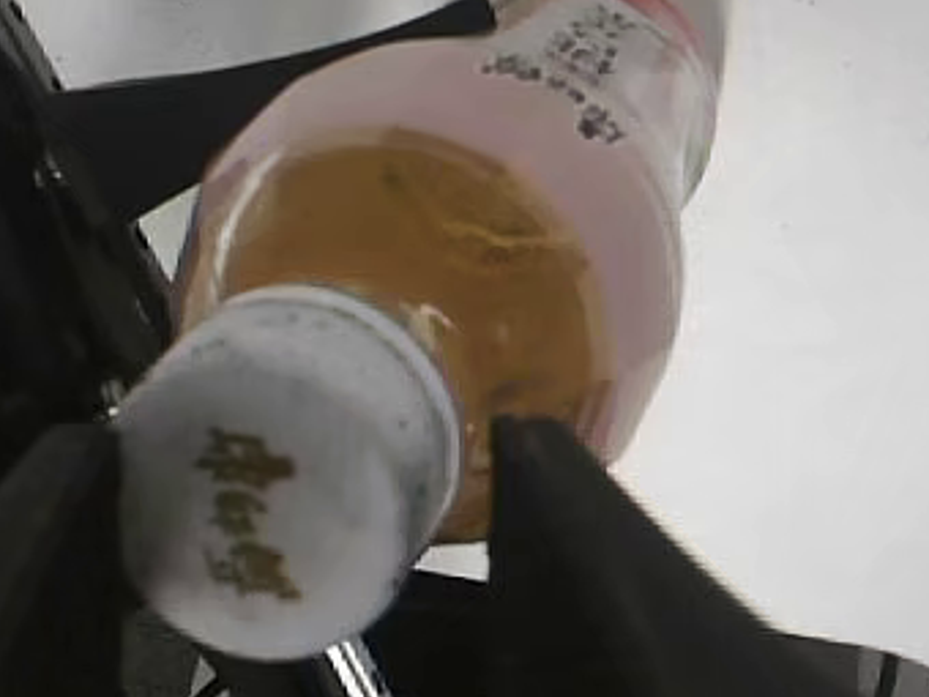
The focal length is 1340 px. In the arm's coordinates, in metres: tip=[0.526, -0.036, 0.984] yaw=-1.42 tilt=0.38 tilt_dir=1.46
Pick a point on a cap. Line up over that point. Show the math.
Cap: at (288, 507)
Going straight down, the gripper lands at: (305, 524)
Error right in the picture ≈ 0.003 m
Error up in the picture ≈ 0.010 m
Picture right, in the arm's axes = (cos(yaw), sin(yaw)) = (cos(-1.42), sin(-1.42)) = (0.150, -0.989)
Picture up, in the arm's axes = (-sin(yaw), cos(yaw)) = (0.989, 0.150)
Move = error right · picture right + error up · picture up = 0.003 · (0.150, -0.989) + 0.010 · (0.989, 0.150) = (0.010, -0.001) m
Goal = tip + move = (0.526, -0.036) + (0.010, -0.001) = (0.536, -0.037) m
Length of the move = √(0.010² + (-0.001)²) = 0.010 m
Lined up already (within 0.02 m)? 0.010 < 0.02, so yes
